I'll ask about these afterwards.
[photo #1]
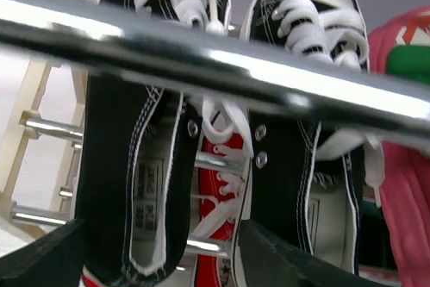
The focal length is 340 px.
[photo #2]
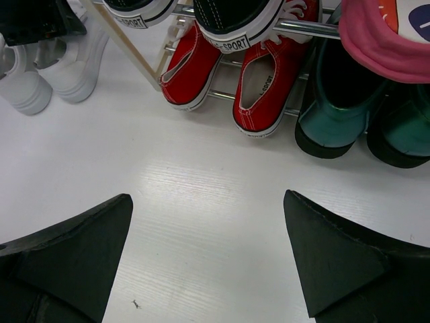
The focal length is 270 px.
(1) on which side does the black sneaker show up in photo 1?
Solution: left
